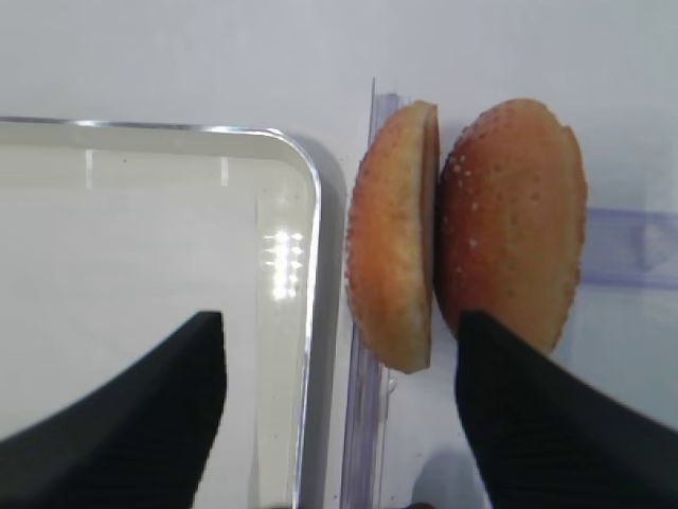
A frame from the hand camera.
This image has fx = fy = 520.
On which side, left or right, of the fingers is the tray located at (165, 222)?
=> left
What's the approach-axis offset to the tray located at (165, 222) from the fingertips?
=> ~13.8 cm
